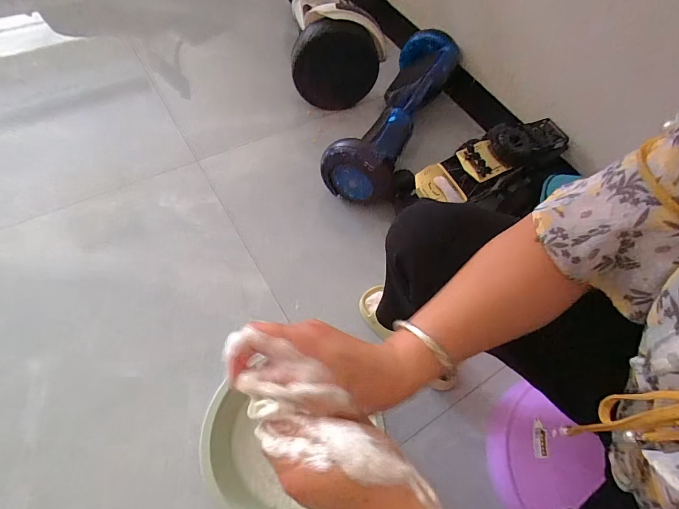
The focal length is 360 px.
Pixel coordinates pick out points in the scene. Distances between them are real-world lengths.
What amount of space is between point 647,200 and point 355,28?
847 millimetres

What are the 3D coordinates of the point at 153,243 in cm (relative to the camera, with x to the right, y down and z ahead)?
(-42.3, -2.4, 81.9)

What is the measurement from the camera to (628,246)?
26.4cm

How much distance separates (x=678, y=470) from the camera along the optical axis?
20.2cm

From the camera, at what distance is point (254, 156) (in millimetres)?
942

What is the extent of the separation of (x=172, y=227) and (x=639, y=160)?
0.840 metres

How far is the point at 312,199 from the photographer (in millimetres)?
920

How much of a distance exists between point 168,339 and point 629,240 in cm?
74.0

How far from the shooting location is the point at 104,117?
3.645ft

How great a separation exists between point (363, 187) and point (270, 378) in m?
0.614

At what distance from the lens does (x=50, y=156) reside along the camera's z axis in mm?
1048

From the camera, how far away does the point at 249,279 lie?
786 millimetres

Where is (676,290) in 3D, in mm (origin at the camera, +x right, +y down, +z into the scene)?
(220, 23, 235)

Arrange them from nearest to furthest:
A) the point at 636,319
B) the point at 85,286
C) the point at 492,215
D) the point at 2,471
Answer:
the point at 636,319 < the point at 492,215 < the point at 2,471 < the point at 85,286

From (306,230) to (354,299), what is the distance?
21.3cm

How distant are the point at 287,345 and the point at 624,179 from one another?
27.4 cm

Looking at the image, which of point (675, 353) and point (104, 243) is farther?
point (104, 243)

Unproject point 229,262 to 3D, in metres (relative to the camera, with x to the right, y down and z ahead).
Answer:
(-0.241, 0.017, 0.792)

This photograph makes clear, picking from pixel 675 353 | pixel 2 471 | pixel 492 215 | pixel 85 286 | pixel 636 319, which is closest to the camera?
pixel 675 353

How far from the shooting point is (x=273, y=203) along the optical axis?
2.932 ft

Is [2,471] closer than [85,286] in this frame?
Yes

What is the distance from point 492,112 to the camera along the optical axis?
1108mm

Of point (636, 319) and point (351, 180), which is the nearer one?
point (636, 319)
